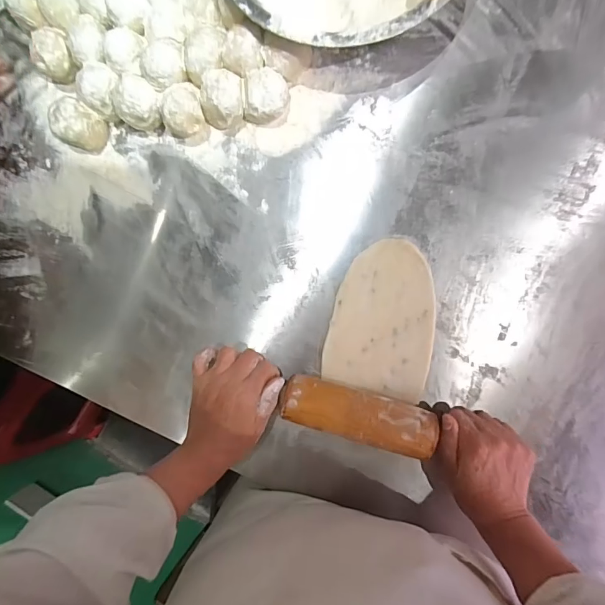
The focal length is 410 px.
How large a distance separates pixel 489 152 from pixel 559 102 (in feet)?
0.292

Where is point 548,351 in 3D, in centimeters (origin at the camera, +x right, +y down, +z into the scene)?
(28.0, 5.6, 47.1)

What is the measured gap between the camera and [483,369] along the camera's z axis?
1.584 ft

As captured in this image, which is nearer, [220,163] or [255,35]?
[255,35]

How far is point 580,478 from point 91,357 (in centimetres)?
60.8

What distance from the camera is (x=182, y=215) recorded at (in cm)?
50.5

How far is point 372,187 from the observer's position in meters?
0.483

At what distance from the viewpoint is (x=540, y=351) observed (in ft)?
1.553

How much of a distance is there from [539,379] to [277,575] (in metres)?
0.352

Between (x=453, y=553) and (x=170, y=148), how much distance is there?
525 millimetres

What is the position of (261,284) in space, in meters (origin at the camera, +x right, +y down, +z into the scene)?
(-0.049, -0.021, 0.494)

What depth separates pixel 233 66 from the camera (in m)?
0.452

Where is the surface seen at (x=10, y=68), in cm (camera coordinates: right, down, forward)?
(-35.9, -28.8, 50.7)

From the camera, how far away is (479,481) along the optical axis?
410mm

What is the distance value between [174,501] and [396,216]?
1.250 feet

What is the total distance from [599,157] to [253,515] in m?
0.550

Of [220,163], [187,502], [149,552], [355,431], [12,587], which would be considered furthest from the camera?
[220,163]

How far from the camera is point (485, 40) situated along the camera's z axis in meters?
0.463

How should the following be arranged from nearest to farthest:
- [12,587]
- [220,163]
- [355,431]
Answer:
[12,587] < [355,431] < [220,163]

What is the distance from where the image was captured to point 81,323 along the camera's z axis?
52.8 cm

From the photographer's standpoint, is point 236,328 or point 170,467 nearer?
point 170,467

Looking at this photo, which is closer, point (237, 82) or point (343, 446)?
point (237, 82)

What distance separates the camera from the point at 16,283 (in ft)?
1.748
